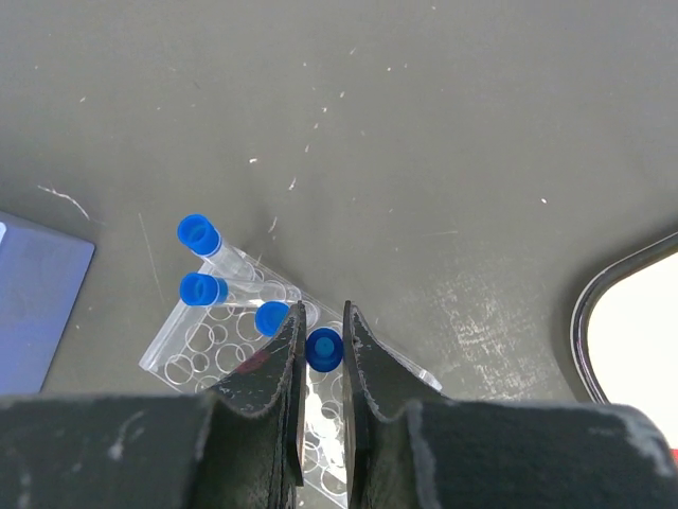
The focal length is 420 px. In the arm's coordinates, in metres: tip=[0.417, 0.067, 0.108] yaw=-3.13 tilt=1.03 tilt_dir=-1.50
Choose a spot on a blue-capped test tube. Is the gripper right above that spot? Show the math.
Blue-capped test tube: pixel (325, 349)
Where the gripper would land: (345, 317)
Gap right in the picture ≈ 0.002 m
Gap up in the picture ≈ -0.010 m
Picture right, in the arm's axes = (cos(yaw), sin(yaw)) = (cos(-3.13), sin(-3.13)) = (-1.000, -0.012)
Picture up, in the arm's axes = (-sin(yaw), cos(yaw)) = (0.012, -1.000)
Move = gap right × picture right + gap up × picture up = 0.002 × (-1.000, -0.012) + (-0.010) × (0.012, -1.000) = (-0.002, 0.010) m
New position = tip + move = (0.417, 0.067) + (-0.002, 0.010) = (0.415, 0.077) m
Length of the move = √((-0.002)² + 0.010²) = 0.010 m
Lined up (within 0.02 m)? 0.010 < 0.02, so yes
